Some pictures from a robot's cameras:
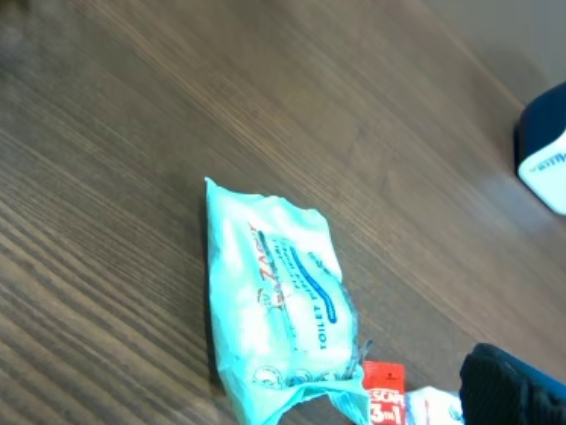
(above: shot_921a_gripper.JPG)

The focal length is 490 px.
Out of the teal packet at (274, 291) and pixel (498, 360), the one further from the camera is the teal packet at (274, 291).
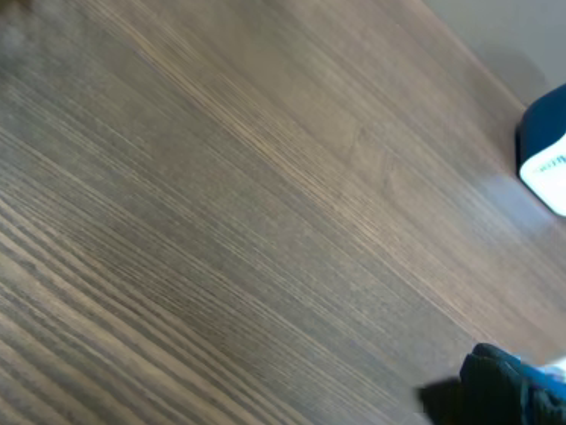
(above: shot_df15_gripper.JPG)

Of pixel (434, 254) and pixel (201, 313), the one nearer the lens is pixel (201, 313).
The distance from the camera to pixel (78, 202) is 209 mm.
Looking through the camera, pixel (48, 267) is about 189 mm away.
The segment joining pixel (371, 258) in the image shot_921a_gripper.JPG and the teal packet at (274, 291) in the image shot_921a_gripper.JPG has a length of 128 mm.
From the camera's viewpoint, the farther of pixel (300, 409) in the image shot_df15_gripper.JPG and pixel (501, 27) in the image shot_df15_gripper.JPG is pixel (501, 27) in the image shot_df15_gripper.JPG.
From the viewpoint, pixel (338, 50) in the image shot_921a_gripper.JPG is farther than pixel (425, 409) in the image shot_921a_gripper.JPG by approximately 137 mm.
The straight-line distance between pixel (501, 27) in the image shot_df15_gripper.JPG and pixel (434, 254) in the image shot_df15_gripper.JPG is 351 mm.
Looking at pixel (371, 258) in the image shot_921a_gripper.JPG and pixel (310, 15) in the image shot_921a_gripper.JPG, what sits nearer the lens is pixel (371, 258) in the image shot_921a_gripper.JPG.
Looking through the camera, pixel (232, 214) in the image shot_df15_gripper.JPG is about 266 mm away.
